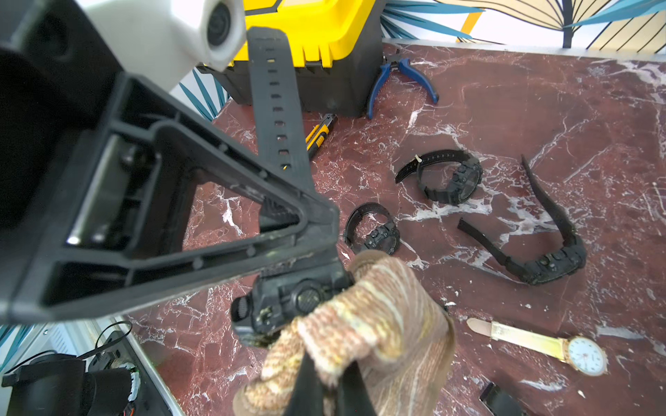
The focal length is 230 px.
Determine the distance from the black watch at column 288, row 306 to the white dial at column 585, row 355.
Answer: approx. 312mm
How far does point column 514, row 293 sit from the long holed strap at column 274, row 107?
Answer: approx. 317mm
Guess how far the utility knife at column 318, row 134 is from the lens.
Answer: approx. 435mm
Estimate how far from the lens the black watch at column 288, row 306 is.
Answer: approx. 84mm
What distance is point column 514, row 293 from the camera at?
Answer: approx. 267mm
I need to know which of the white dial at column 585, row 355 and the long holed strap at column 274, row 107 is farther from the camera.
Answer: the white dial
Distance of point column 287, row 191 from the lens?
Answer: approx. 87mm
